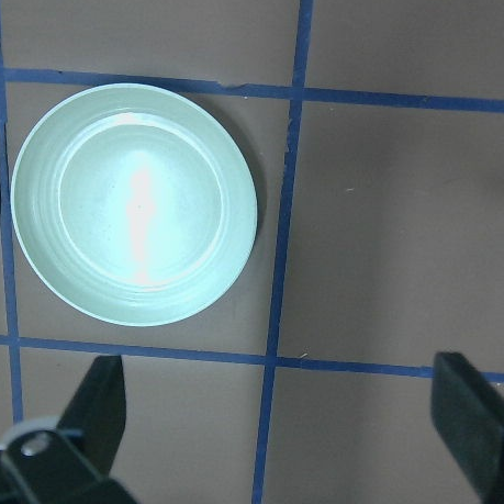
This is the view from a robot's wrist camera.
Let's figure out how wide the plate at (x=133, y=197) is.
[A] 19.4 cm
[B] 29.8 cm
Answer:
[A]
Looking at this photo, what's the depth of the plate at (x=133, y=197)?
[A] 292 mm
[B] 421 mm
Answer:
[B]
